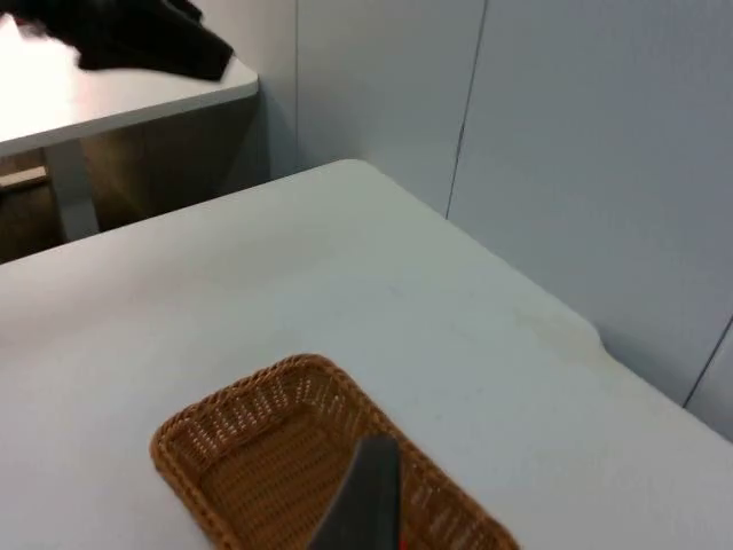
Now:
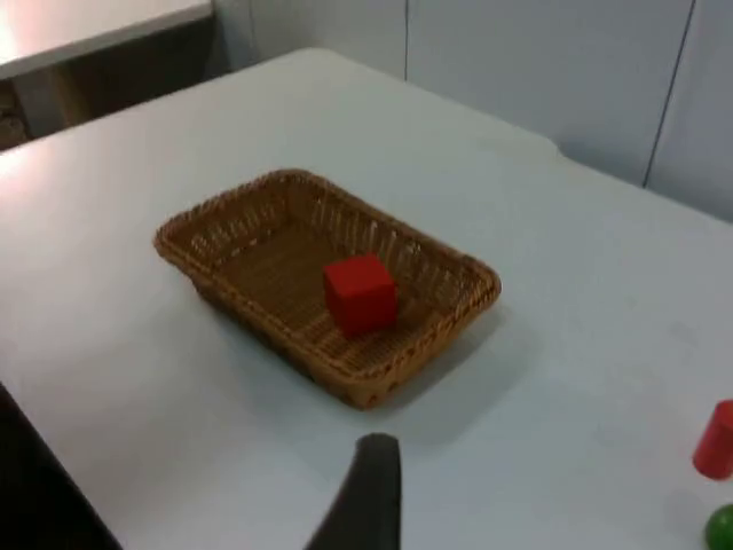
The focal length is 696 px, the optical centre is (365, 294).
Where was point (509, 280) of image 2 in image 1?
[531, 526]
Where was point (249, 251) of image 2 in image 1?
[254, 444]
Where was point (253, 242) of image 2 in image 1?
[261, 432]
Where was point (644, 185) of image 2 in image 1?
[686, 403]
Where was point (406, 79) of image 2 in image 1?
[446, 217]
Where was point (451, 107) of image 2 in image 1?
[491, 262]
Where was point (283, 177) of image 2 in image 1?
[302, 364]
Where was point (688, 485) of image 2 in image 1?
out of view
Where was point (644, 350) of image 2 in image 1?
out of view
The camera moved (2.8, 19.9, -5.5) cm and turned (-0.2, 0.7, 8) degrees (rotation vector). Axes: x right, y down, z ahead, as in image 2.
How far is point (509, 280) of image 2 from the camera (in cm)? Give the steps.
Same point in image 1: (531, 526)
Lens distortion: small
Without the rotation = (531, 526) rotated by (0.2, -0.7, -8) degrees = (552, 498)
Disparity in y = 498 - 280 = 218 px
Pixels from centre = 498 - 294 = 204 px
Depth = (focal length · move down - pixels from centre · move ahead) / disparity = (696 · 19.9 - 204 · (-5.5)) / 218 = (13850.4 - (-1122)) / 218 = 14972.4 / 218 = 68.7 cm
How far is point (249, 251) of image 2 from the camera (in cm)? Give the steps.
Same point in image 1: (254, 444)
Lens distortion: small
Without the rotation = (254, 444) rotated by (0.2, -0.7, -8) degrees = (267, 456)
Disparity in y = 456 - 251 = 205 px
Pixels from centre = 456 - 294 = 162 px
Depth = (focal length · move down - pixels from centre · move ahead) / disparity = (696 · 19.9 - 162 · (-5.5)) / 205 = (13850.4 - (-891)) / 205 = 14741.4 / 205 = 71.9 cm
